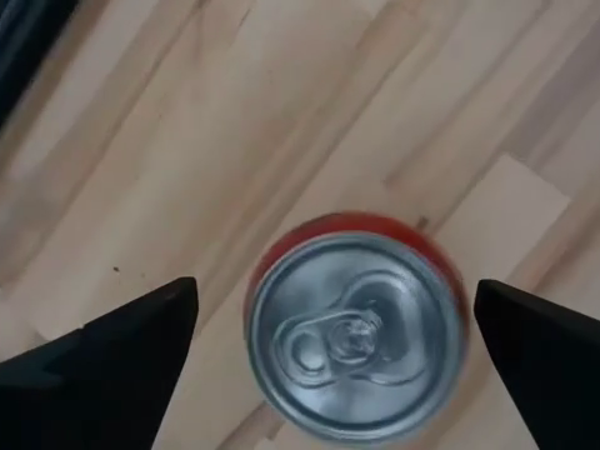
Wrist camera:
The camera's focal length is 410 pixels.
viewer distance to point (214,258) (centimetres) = 23.1
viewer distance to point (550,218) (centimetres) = 20.3
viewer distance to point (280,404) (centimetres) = 10.2
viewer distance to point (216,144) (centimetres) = 23.0
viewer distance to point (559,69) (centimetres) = 20.1
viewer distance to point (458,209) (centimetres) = 21.0
